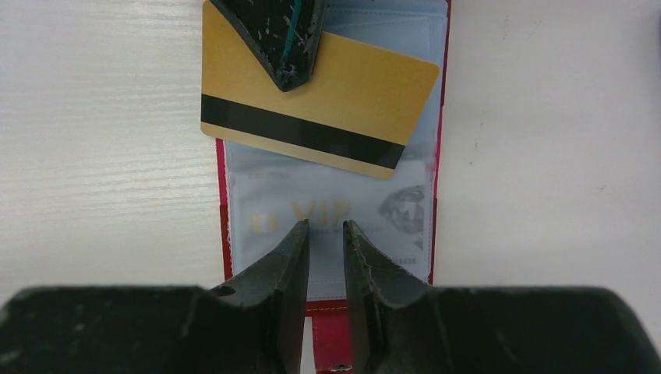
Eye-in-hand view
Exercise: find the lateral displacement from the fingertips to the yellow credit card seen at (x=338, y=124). 0.5 cm to the right
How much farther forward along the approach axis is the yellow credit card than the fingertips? 2.2 cm
